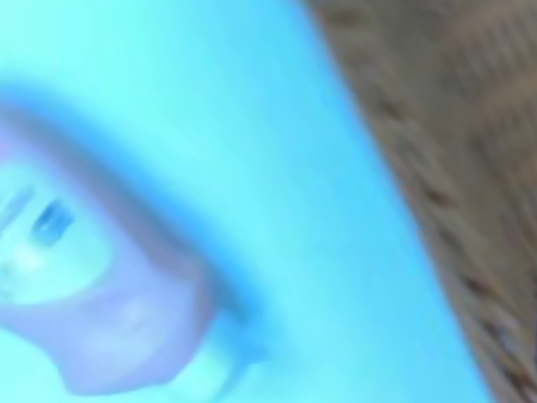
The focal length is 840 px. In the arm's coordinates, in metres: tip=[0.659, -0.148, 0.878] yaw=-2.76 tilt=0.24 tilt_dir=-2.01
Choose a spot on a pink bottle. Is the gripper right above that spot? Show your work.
Pink bottle: pixel (20, 247)
Going straight down, the gripper lands at: (161, 67)
Error right in the image ≈ -0.044 m
Error up in the image ≈ -0.040 m
Image right, in the arm's axes = (cos(yaw), sin(yaw)) = (cos(-2.76), sin(-2.76)) = (-0.928, -0.372)
Image up, in the arm's axes = (-sin(yaw), cos(yaw)) = (0.372, -0.928)
Move = error right × image right + error up × image up = -0.044 × (-0.928, -0.372) + (-0.040) × (0.372, -0.928) = (0.026, 0.053) m
Goal = tip + move = (0.659, -0.148) + (0.026, 0.053) = (0.685, -0.095) m
Distance to move = √(0.026² + 0.053²) = 0.059 m
Lined up (within 0.02 m)? 0.059 ≥ 0.02, so no
